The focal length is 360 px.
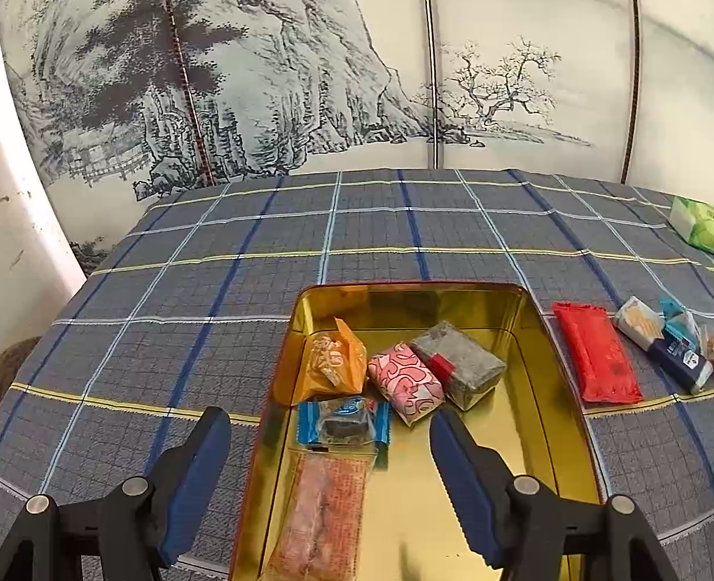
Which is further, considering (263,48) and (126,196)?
(126,196)

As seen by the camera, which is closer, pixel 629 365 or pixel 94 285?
pixel 629 365

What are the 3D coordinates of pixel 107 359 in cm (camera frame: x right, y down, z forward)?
(-24.5, 6.4, 29.2)

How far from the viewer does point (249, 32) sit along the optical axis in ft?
1.819

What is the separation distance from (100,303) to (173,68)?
52.0cm

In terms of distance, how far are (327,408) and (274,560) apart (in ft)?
0.332

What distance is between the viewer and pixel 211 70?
59.1 centimetres

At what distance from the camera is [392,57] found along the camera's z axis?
24.18 inches

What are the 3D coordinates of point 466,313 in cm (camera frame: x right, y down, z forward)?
(8.8, 1.7, 28.3)

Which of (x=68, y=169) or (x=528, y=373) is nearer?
(x=528, y=373)

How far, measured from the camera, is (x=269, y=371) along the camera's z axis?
0.901ft

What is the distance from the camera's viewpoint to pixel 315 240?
43.6 centimetres

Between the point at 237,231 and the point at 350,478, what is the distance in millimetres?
385

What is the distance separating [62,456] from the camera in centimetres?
20.2

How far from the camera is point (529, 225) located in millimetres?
445

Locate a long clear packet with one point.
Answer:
(322, 527)

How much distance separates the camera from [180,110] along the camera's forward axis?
63.3cm

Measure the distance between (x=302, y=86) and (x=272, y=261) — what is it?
0.444 m
